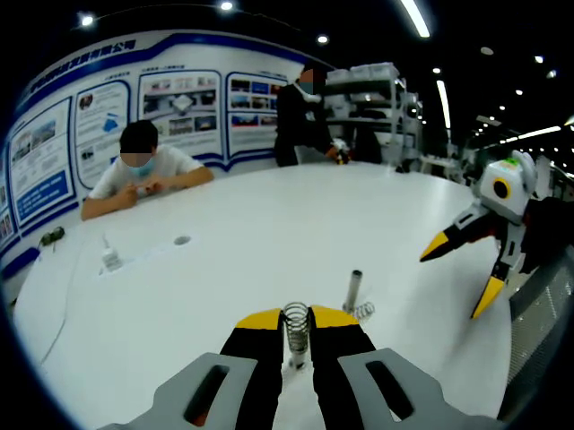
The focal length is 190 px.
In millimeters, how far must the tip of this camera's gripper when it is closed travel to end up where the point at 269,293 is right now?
132

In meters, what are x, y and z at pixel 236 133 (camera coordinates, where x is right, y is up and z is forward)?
(-0.656, 1.020, 2.018)

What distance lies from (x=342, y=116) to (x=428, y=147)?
3546 mm

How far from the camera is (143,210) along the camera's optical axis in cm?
54.5

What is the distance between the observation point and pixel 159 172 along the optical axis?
2.512 ft

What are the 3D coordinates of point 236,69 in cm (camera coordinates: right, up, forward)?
(-66.4, 179.2, 168.1)

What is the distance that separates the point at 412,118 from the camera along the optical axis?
2419 mm

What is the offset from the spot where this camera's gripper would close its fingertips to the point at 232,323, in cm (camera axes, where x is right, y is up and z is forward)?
(-7.2, -6.2, 7.2)

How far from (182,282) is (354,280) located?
242 millimetres

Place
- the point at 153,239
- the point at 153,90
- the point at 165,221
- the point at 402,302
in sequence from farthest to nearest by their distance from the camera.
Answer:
the point at 153,90 → the point at 165,221 → the point at 153,239 → the point at 402,302

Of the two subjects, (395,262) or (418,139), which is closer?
(395,262)

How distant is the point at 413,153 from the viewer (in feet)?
8.171

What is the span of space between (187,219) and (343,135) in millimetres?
2882

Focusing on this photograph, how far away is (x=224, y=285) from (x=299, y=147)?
1.310 metres

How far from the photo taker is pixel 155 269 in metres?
0.265

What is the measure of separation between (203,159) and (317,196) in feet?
5.675

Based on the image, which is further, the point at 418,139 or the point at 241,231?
the point at 418,139

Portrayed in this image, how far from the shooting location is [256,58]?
177.5 centimetres

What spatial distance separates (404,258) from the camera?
29.2 centimetres

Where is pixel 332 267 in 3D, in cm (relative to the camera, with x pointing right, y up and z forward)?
(6.3, -7.5, 28.5)

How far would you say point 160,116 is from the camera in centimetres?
135.0

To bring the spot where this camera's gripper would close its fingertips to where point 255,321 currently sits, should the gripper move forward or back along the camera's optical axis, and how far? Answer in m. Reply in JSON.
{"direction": "back", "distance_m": 0.028}

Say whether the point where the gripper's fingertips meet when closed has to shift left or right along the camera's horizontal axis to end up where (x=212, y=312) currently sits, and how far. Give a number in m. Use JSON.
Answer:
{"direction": "left", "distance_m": 0.102}

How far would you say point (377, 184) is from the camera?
79.0 cm

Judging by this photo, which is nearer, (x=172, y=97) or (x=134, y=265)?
(x=134, y=265)

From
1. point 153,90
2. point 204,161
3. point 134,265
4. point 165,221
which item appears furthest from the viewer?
point 204,161

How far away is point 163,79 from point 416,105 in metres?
3.628
